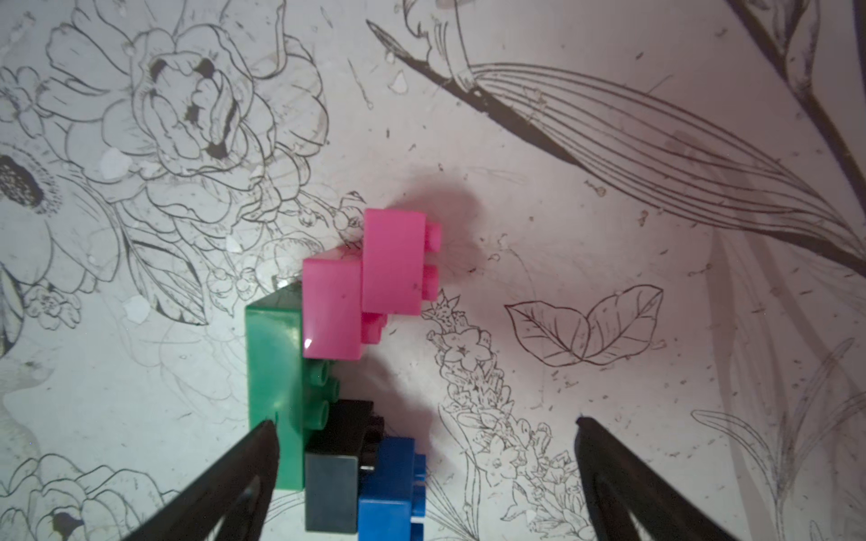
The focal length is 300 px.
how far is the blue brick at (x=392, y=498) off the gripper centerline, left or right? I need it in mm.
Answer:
left 13
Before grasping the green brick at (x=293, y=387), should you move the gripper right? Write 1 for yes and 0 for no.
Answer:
0
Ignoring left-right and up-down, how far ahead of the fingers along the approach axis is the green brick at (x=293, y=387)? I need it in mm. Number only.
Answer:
13
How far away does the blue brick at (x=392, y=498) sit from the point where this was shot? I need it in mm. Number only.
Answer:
112
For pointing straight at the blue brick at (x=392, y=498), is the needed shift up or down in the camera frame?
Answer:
down
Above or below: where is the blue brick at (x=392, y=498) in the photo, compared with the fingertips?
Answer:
below
